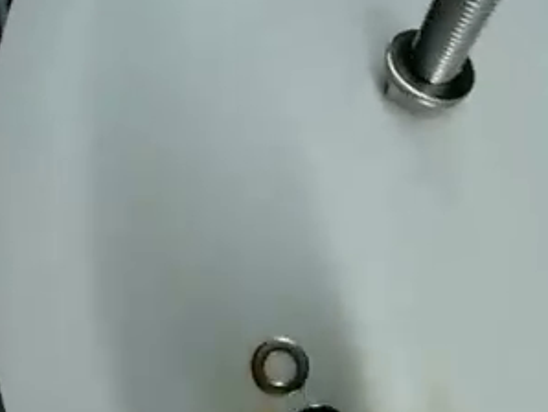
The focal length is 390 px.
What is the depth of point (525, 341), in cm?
13.0
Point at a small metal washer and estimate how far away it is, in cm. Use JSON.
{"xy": [280, 344], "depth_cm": 12.8}
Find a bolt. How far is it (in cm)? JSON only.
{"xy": [427, 59], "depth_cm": 12.2}
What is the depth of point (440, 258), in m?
0.135
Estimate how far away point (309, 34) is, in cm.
15.2
